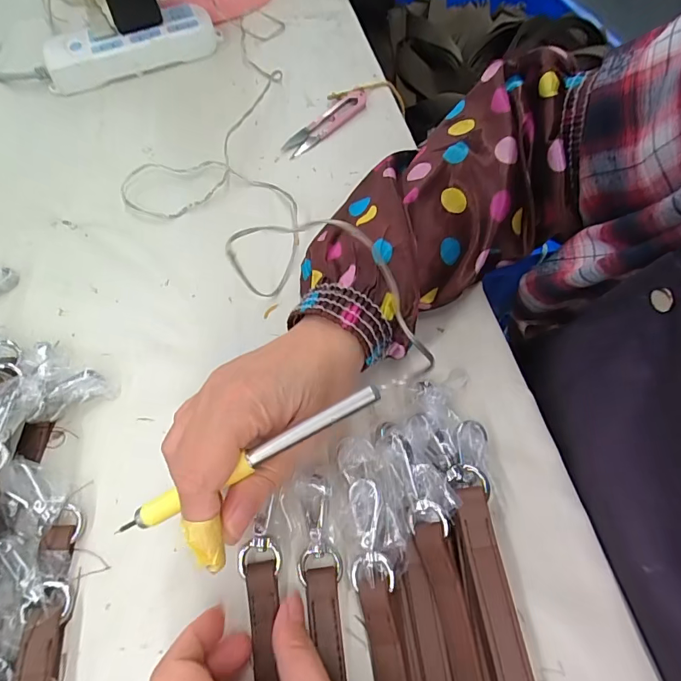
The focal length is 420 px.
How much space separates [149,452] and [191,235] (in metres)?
0.180

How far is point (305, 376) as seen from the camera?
0.681 ft

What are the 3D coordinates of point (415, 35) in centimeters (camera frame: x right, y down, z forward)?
(13.6, -55.6, 77.1)

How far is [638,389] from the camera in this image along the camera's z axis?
0.221m

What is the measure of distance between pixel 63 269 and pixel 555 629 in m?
0.405

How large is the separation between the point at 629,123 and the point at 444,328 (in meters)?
0.151

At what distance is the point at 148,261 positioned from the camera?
1.106ft

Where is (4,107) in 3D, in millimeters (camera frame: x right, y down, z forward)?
(-369, -255, 450)

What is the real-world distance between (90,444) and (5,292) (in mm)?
157

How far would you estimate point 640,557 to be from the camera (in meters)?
0.209

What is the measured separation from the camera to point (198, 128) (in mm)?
428

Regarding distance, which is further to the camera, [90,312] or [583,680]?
[90,312]

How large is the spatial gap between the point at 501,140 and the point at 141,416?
288 mm

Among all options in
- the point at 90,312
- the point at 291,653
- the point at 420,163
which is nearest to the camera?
the point at 291,653

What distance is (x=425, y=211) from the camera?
264 mm

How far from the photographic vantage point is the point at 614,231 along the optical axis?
0.802 feet

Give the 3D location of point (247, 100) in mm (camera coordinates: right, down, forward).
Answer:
(-101, -259, 452)

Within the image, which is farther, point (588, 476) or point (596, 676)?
point (588, 476)

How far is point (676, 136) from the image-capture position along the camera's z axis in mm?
212

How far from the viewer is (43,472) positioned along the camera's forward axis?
0.251 metres

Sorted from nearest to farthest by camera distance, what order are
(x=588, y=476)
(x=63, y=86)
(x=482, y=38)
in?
(x=588, y=476) < (x=63, y=86) < (x=482, y=38)

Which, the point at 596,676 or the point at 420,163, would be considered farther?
the point at 420,163

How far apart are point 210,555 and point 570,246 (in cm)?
27.2
